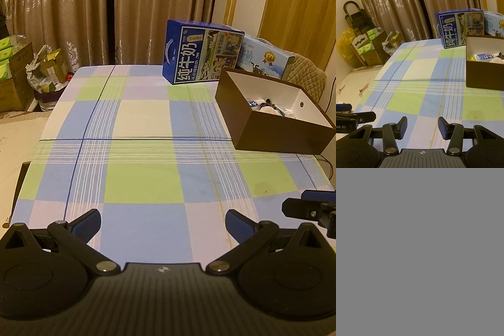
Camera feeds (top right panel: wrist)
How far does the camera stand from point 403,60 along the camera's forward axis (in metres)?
0.657

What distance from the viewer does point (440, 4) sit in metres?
1.188

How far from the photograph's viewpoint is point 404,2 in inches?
50.35

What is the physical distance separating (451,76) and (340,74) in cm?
167.1

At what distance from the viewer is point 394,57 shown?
2.369 feet

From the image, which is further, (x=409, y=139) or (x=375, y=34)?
(x=375, y=34)

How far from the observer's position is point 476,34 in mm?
548

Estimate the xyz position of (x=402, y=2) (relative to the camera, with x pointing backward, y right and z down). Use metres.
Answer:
(-1.279, -0.265, -1.223)

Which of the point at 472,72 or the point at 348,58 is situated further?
the point at 348,58

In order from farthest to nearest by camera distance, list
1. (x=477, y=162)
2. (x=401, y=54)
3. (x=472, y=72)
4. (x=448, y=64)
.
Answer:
(x=401, y=54), (x=448, y=64), (x=472, y=72), (x=477, y=162)

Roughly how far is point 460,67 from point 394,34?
3.803ft

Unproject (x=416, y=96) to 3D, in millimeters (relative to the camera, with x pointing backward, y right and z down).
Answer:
(-424, -15, 48)

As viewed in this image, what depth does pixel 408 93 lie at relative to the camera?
0.446 m

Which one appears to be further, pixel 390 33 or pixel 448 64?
pixel 390 33

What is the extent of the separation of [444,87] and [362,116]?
327 mm

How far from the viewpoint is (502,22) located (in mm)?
384

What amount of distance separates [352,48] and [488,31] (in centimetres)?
156.0

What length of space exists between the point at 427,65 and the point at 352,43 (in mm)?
1275

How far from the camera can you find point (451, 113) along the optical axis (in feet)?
1.073

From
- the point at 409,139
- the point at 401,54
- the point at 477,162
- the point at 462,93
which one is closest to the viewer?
the point at 477,162

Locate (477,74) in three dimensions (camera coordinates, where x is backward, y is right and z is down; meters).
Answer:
(-0.323, 0.190, -0.036)

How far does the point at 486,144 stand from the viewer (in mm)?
53

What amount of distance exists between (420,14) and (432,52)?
42.86 inches
